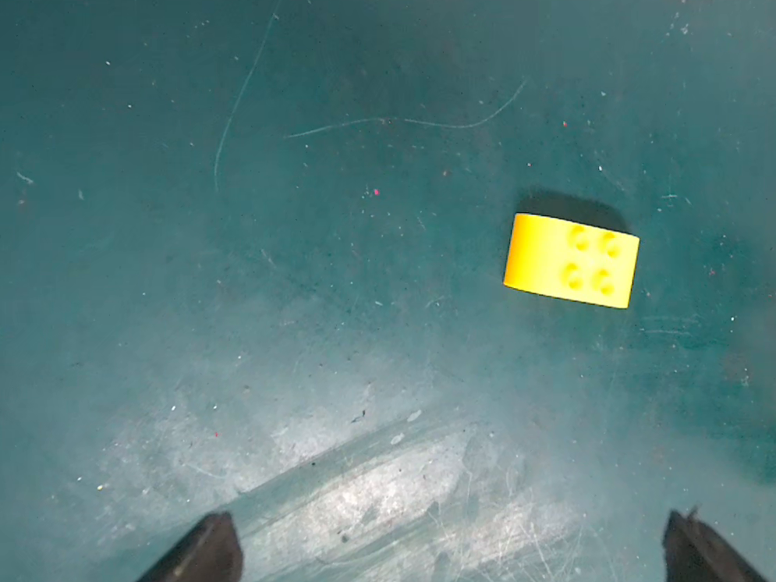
Taking its longest dimension, the yellow rounded brick at pixel column 570, row 260 measures about 0.058 meters.
In this image, the depth of the yellow rounded brick at pixel column 570, row 260 is roughly 0.231 meters.
A gripper closing on the yellow rounded brick at pixel column 570, row 260 needs an opening of about 0.031 meters.
